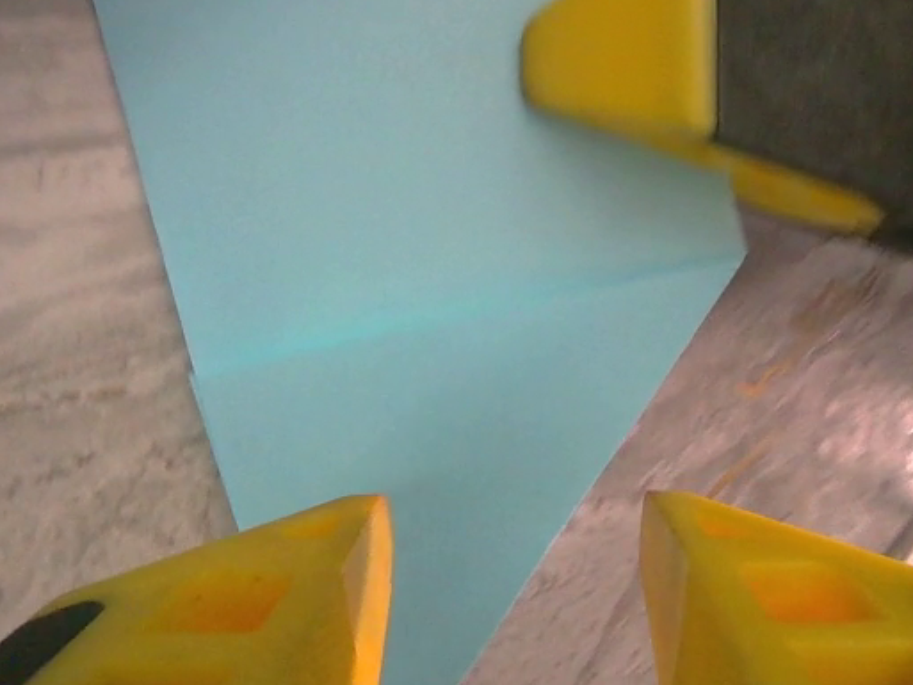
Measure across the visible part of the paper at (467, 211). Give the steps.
Actual size ~ 9.1 cm
Edge pixels: (171, 289), (667, 159)
Size in pixels = sqrt((667 - 171)**2 + (289 - 159)**2) = 513 px
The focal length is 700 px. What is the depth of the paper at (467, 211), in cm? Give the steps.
Depth = focal length * actual size / size in pixels = 700 * 9.1 / 513 = 12.4 cm
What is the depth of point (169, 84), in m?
0.123
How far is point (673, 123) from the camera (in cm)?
9.7
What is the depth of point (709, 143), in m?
0.098
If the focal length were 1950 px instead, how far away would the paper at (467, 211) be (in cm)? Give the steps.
Depth = focal length * actual size / size in pixels = 1950 * 9.1 / 513 = 34.6 cm
